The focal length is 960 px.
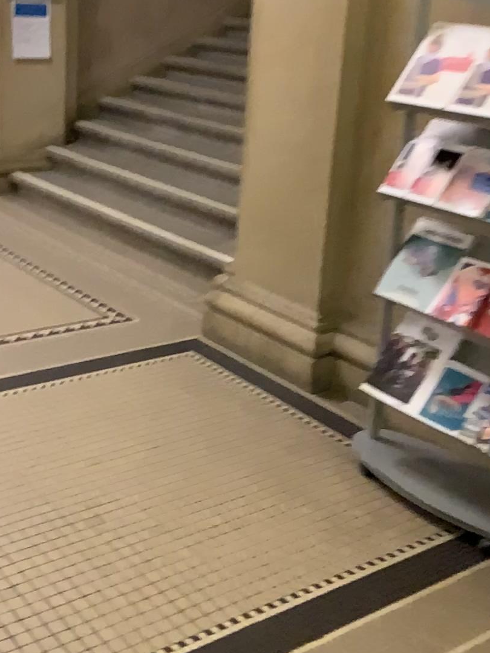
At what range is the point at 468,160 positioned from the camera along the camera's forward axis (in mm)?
2874

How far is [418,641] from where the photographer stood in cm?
243

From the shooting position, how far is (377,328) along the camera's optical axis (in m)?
3.46

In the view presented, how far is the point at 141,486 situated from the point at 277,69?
1.74 m

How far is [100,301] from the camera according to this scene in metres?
4.57

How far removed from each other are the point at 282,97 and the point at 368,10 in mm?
500

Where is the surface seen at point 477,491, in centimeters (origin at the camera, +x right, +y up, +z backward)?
(70, -49, -302)

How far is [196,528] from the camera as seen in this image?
2815 millimetres

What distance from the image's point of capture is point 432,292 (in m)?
2.92

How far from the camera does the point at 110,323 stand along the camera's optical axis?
4311 mm

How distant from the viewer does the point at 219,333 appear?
4.21 meters

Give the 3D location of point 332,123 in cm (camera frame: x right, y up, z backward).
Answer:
(33, 76, -360)

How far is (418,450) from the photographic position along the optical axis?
3.19m

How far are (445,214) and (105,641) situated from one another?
1.52 meters

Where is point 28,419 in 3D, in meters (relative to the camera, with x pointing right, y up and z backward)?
(-0.76, -0.33, -3.38)
